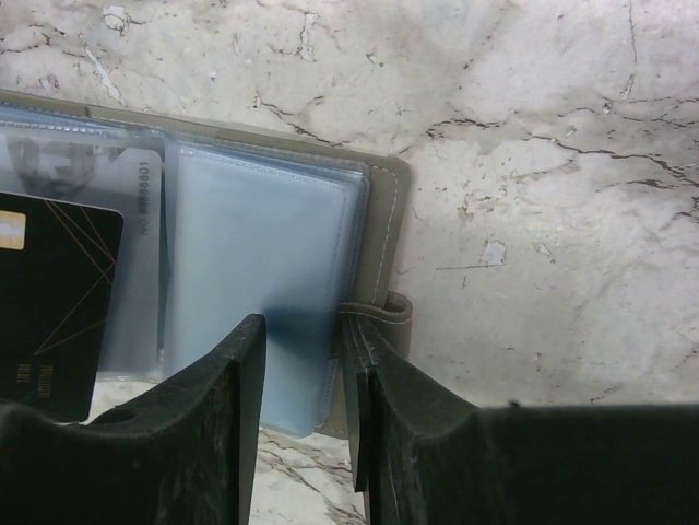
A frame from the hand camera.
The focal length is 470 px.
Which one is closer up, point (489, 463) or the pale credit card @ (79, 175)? point (489, 463)
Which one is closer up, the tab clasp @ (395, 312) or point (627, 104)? point (627, 104)
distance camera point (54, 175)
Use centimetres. 13.7 centimetres
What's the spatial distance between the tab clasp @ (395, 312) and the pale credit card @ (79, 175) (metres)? 0.106 metres
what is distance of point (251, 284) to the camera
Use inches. 5.7 inches
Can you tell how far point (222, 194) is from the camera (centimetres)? 13.6 centimetres
